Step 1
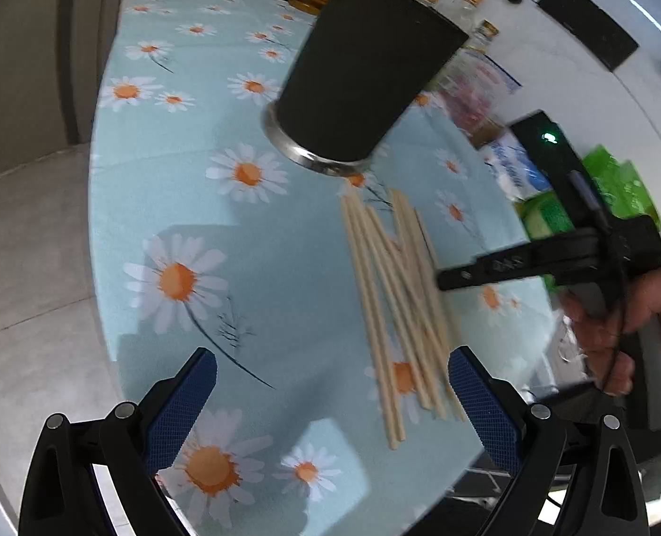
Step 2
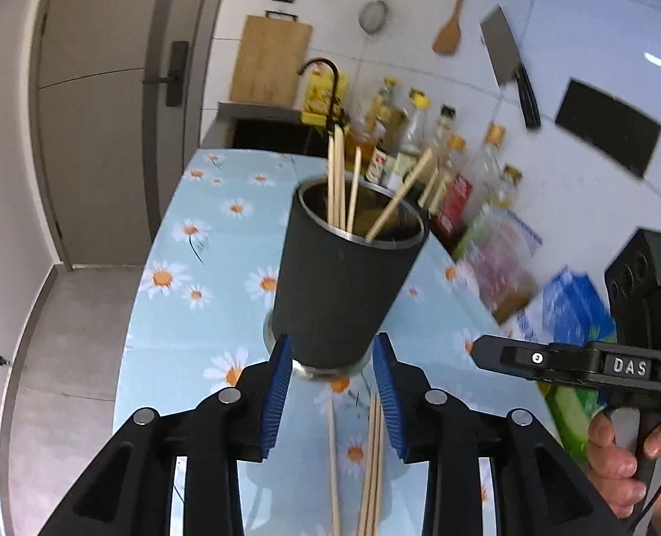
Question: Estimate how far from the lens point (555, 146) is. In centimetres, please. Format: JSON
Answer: {"estimate_cm": 32}

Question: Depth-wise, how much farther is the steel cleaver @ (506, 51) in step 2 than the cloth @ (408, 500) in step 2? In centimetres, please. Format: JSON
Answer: {"estimate_cm": 16}

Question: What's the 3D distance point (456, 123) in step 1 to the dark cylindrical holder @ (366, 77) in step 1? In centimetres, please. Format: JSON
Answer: {"estimate_cm": 28}

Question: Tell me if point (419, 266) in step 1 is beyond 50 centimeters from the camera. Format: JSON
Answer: {"estimate": false}

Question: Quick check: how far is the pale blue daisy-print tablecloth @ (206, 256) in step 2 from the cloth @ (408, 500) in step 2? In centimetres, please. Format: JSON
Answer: {"estimate_cm": 36}

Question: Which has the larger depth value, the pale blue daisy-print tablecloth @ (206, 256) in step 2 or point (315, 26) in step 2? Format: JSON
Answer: {"estimate": "point (315, 26) in step 2"}

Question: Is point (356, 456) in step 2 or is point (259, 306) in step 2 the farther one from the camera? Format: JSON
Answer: {"estimate": "point (259, 306) in step 2"}

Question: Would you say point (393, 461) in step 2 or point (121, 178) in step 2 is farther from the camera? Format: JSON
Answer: {"estimate": "point (121, 178) in step 2"}

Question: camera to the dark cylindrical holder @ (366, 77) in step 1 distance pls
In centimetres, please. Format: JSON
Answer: {"estimate_cm": 17}

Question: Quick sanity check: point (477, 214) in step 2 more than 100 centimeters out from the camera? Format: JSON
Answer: {"estimate": false}

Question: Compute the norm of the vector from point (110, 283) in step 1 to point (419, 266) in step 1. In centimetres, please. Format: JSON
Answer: {"estimate_cm": 23}

